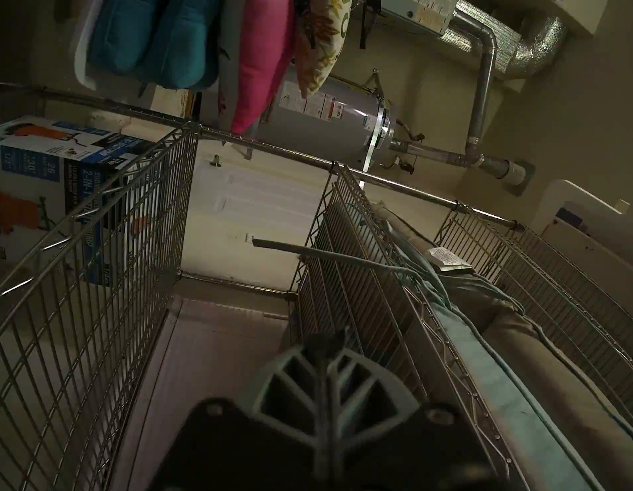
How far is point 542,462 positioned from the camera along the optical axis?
0.695 feet

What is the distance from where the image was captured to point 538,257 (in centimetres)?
87.4

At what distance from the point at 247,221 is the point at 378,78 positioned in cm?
187.9

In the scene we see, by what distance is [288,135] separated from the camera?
2.373 meters

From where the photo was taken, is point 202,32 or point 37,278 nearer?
point 37,278

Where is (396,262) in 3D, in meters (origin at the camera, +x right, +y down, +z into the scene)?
(0.109, 0.022, 0.433)

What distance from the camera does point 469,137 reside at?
234.4 centimetres

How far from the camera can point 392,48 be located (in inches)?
99.81

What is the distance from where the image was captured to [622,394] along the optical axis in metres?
0.417

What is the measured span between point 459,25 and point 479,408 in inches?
101.48

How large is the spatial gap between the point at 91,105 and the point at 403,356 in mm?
800

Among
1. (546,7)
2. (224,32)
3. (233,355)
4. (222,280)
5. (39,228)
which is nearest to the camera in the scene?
(39,228)

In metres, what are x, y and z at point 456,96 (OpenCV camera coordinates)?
(1.246, -1.341, 2.755)

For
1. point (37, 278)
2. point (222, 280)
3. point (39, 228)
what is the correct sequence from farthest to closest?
point (222, 280) → point (39, 228) → point (37, 278)

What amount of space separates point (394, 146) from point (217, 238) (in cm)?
191.5

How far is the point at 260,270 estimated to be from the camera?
1188mm

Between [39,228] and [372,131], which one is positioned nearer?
[39,228]

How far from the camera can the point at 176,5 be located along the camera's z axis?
519 millimetres

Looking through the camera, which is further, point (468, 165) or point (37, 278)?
point (468, 165)

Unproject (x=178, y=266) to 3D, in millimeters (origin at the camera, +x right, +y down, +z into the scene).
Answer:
(-440, 63, 1014)

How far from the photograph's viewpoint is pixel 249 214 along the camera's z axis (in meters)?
1.609

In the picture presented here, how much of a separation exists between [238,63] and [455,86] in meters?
2.690

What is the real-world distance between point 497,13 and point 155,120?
2928 mm
